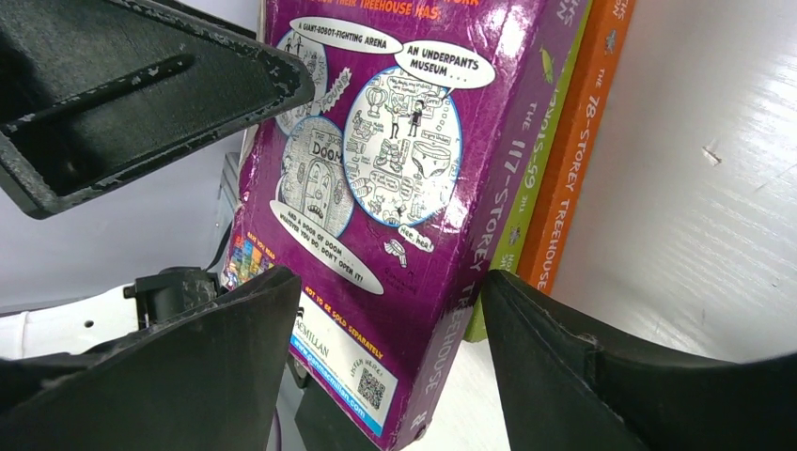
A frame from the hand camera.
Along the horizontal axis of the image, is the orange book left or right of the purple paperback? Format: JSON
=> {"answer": "right"}
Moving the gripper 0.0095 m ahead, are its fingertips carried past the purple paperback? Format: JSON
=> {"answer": false}
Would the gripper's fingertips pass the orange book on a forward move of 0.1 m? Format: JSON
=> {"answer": true}
